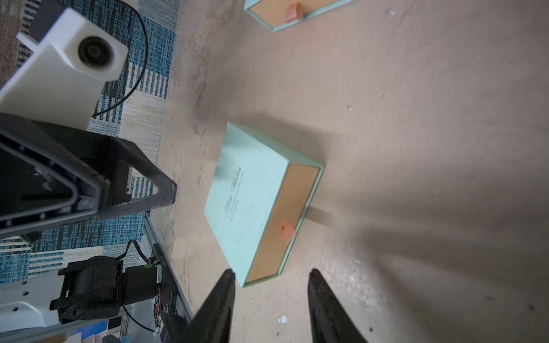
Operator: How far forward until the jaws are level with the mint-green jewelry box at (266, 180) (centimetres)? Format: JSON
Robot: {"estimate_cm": 5.0}
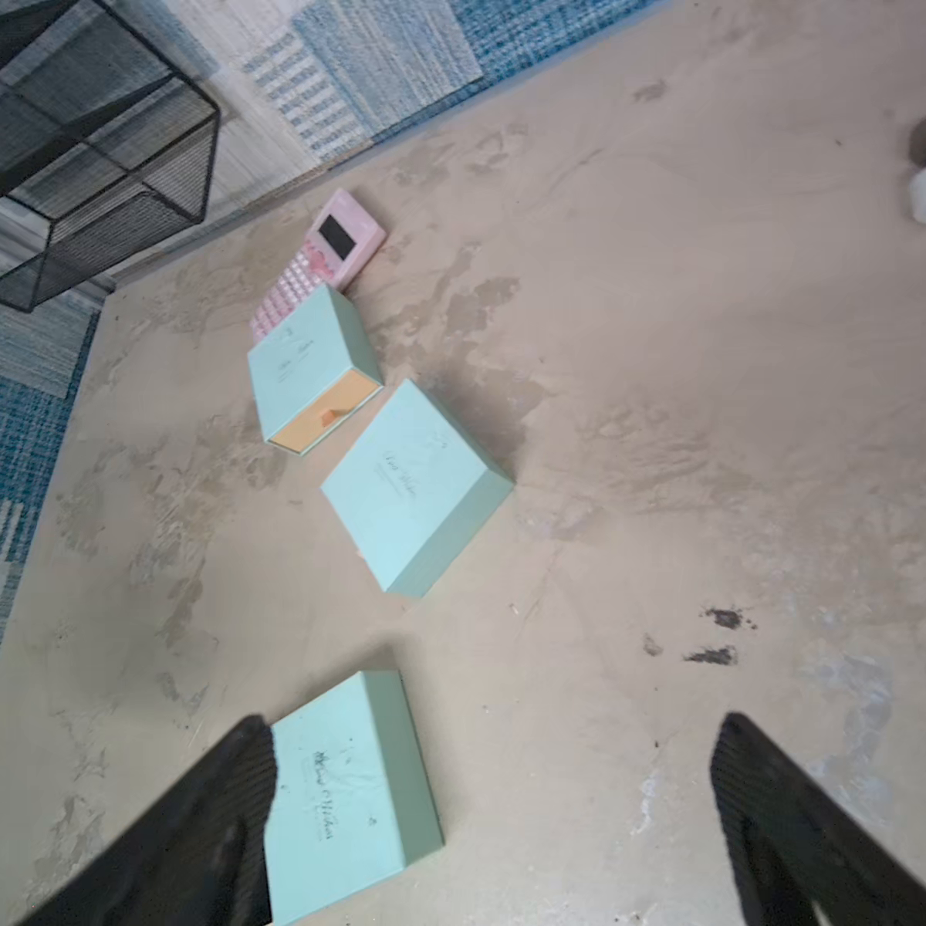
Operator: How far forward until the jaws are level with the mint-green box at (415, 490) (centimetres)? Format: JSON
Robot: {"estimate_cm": 21.1}
